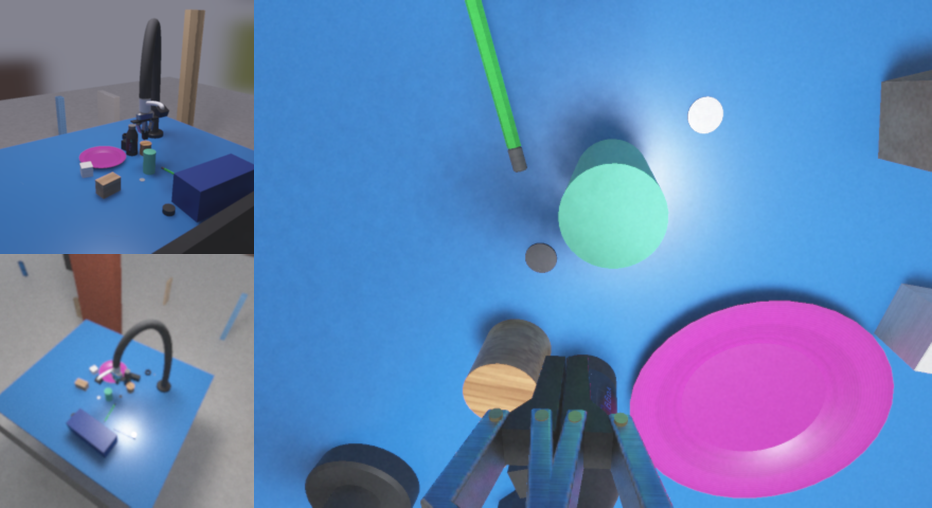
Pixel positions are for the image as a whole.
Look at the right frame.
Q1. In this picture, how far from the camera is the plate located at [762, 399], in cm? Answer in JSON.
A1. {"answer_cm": 28.7}

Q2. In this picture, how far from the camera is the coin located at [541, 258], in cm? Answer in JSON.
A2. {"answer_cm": 25.2}

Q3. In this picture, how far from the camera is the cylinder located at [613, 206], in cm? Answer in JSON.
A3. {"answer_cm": 15.5}

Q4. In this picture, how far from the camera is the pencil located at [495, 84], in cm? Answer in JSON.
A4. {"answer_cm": 20.7}

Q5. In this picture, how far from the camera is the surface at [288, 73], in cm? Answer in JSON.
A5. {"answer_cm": 21.6}

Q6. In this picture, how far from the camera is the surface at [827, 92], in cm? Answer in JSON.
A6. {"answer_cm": 20.9}

